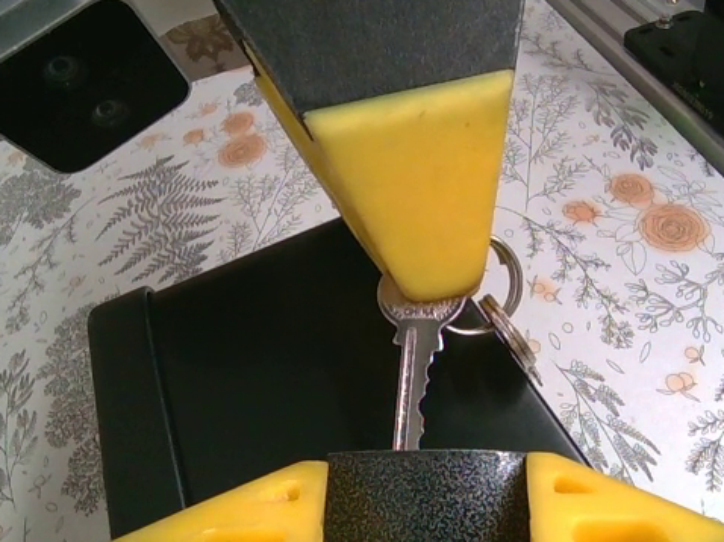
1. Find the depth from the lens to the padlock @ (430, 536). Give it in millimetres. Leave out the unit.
81
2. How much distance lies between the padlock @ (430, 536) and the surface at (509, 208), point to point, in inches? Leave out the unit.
12.9
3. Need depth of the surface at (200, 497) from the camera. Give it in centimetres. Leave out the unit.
11.7
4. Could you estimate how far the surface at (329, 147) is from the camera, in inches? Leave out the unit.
3.8
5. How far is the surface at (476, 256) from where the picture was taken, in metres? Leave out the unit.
0.104
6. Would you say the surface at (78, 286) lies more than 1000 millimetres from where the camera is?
No
